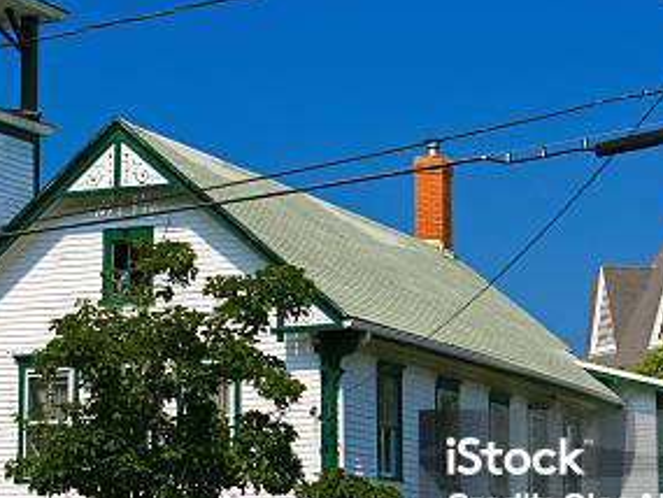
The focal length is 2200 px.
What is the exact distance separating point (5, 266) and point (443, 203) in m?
14.5

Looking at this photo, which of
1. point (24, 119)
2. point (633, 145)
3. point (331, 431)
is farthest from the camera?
point (24, 119)

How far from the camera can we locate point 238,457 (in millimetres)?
24393

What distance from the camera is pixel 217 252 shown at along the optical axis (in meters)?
34.1

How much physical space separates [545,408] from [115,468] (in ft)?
59.6

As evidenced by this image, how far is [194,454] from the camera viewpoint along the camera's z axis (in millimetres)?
24244

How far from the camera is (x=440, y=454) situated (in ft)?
120

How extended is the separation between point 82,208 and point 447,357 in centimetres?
647

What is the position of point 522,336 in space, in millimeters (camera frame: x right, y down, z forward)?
(3771, 1726, 43513)

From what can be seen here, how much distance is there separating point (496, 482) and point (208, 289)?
14.8 m

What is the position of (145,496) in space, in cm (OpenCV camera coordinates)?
(-208, 276, 2444)

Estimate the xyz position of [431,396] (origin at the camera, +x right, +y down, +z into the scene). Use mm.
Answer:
(1655, 2444, 36353)

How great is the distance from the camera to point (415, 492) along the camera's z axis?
117 feet

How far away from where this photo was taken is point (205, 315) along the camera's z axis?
24.8 metres

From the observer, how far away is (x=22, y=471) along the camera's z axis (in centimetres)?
2492

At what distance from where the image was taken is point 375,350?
111 ft

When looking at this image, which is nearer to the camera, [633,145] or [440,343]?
[633,145]

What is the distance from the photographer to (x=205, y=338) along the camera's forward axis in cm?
2480

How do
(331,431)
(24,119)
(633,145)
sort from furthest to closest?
(24,119)
(331,431)
(633,145)

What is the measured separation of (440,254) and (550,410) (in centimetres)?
586

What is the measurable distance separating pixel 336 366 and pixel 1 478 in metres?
5.90

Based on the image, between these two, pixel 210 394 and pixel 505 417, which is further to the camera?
pixel 505 417

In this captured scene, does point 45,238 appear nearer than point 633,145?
No
